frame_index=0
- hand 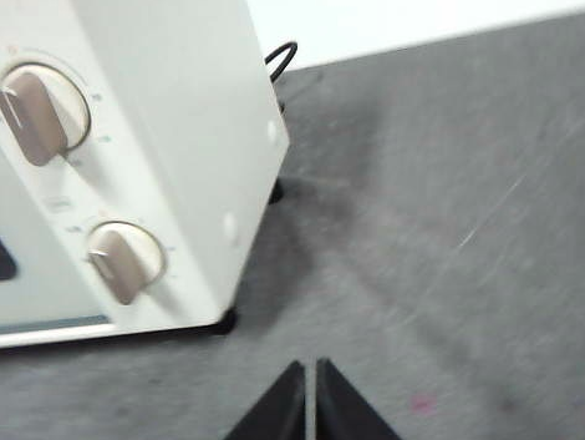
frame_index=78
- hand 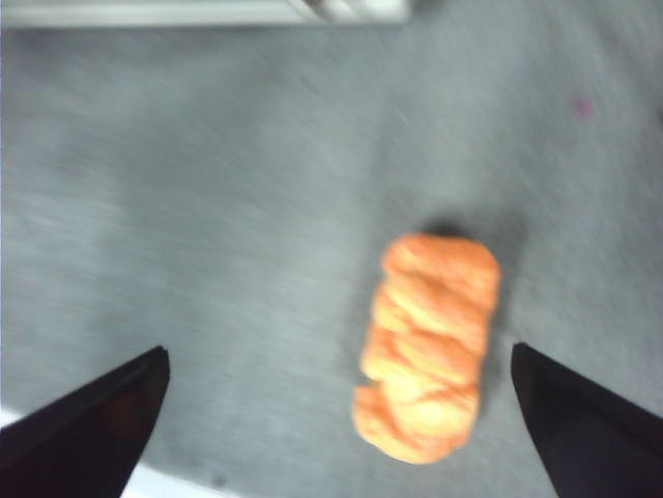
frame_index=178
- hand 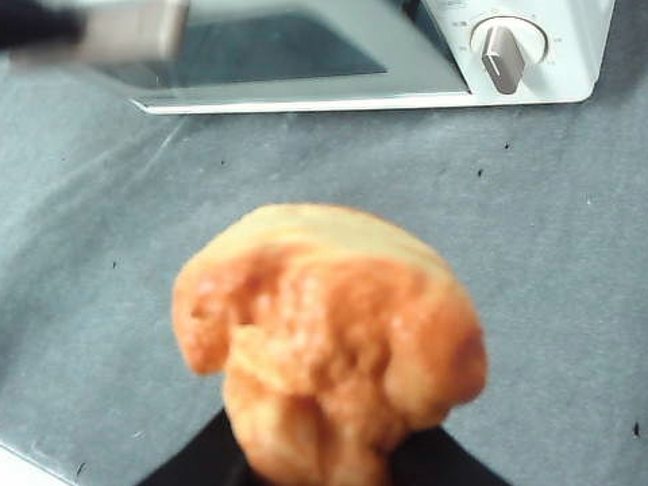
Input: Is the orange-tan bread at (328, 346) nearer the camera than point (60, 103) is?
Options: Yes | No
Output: Yes
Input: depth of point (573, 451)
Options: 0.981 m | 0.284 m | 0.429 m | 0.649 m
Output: 0.284 m
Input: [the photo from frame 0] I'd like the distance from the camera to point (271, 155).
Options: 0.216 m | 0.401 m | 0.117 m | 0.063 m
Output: 0.401 m
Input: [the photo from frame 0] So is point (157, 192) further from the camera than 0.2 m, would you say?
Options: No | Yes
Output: Yes
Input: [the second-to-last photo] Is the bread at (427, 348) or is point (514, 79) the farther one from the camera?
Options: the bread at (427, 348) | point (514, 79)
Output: point (514, 79)
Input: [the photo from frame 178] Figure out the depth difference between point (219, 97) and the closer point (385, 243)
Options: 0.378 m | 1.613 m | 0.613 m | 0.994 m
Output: 0.378 m
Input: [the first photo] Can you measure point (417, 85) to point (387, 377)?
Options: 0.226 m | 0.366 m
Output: 0.366 m
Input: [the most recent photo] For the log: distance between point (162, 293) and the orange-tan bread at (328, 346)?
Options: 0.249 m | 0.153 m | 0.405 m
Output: 0.405 m
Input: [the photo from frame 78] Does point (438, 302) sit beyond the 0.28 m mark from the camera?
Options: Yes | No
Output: No
